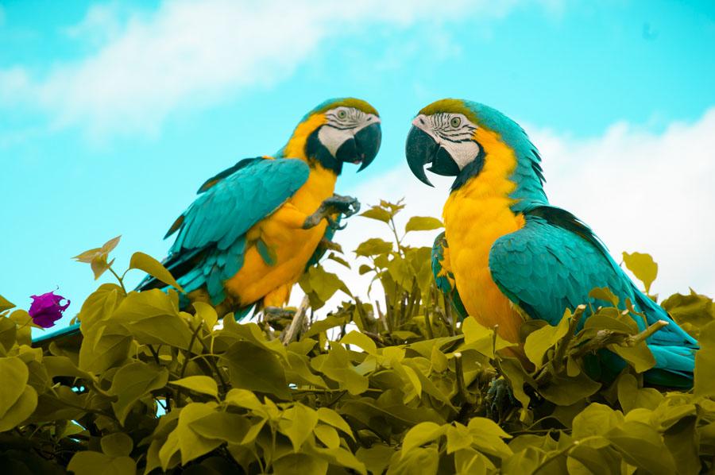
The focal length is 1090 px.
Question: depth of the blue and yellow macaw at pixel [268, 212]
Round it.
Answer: 138 centimeters

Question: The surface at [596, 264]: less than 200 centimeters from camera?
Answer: yes

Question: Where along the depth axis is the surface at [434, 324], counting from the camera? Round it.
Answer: 104 centimeters

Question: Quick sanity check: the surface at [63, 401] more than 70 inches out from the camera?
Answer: no

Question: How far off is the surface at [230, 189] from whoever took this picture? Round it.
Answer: 141 centimeters

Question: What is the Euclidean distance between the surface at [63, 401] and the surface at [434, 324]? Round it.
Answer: 41 centimeters

